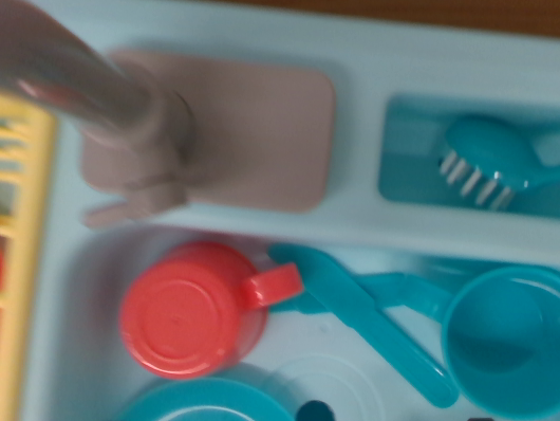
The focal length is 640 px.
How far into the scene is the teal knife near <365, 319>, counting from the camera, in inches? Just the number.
11.1

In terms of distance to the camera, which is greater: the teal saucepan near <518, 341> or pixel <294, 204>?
teal saucepan near <518, 341>

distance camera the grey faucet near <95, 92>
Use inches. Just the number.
5.7

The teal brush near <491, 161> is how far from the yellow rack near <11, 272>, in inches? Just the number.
6.9

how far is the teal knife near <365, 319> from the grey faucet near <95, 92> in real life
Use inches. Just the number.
6.9

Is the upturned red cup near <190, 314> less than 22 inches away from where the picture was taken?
yes

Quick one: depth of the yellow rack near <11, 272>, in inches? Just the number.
8.9

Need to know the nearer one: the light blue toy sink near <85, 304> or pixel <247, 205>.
pixel <247, 205>

